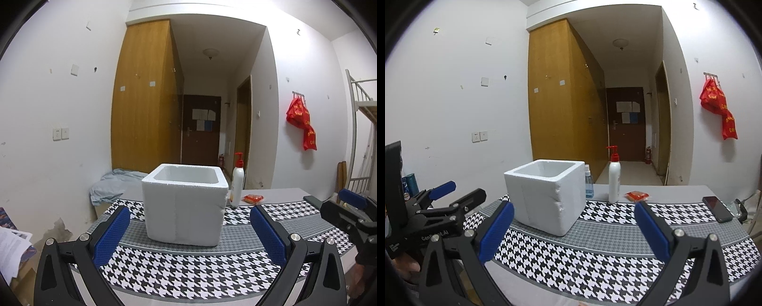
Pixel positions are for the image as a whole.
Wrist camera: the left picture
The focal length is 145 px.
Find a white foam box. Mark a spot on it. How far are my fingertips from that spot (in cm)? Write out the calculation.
Where the fingertips would meet: pixel (189, 201), depth: about 13.1 cm
White foam box: pixel (185, 205), depth: about 29.0 cm
Ahead = object depth - fingertip depth = 29.0 - 13.1 = 15.9 cm
Right of the fingertips: about -0.9 cm
Down from the fingertips: about 5.0 cm
Distance = sqrt(ahead^2 + right^2 + down^2) = sqrt(15.9^2 + (-0.9)^2 + 5.0^2) = 16.7 cm
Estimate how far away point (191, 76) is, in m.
3.56
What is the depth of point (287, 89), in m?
1.20
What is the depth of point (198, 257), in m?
0.28
